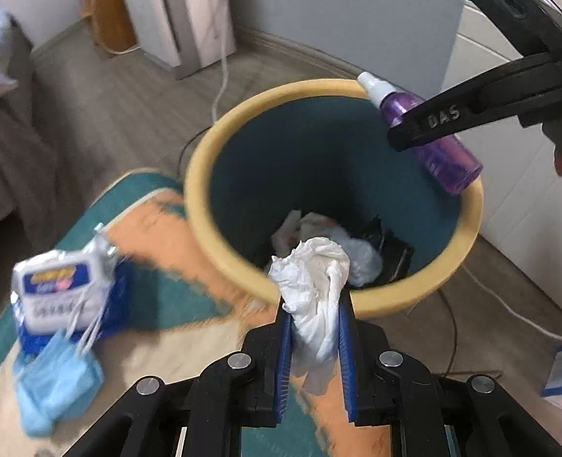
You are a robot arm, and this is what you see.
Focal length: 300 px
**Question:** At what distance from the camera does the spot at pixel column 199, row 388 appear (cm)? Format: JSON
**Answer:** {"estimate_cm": 6.4}

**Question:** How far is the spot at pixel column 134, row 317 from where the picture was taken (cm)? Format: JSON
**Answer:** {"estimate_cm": 21.9}

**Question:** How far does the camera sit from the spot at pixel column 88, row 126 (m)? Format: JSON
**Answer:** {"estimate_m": 0.803}

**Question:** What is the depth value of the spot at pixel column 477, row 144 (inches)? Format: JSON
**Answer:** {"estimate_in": 14.2}

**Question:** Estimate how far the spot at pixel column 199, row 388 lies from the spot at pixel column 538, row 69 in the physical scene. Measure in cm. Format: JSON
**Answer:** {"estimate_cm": 14.5}

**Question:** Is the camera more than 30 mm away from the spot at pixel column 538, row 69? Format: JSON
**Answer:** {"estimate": true}

